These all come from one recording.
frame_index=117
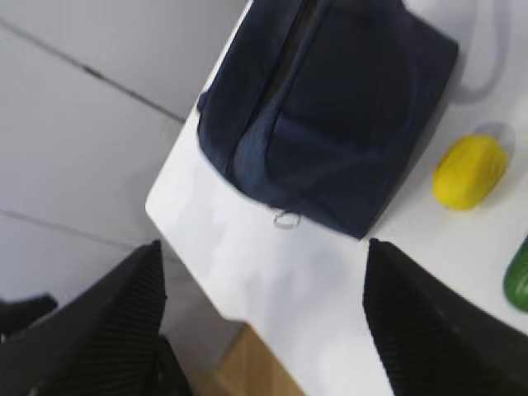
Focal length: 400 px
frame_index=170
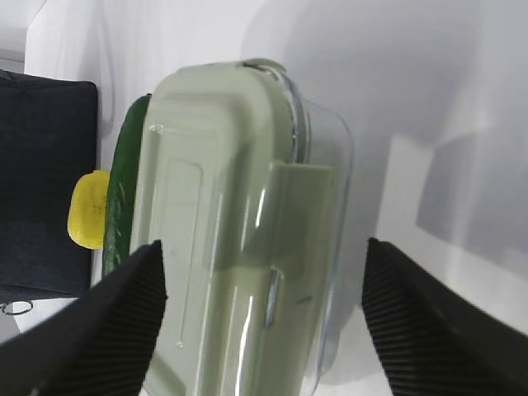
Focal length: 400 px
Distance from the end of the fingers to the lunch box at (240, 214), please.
2.0cm
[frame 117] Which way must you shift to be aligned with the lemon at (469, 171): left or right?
Right
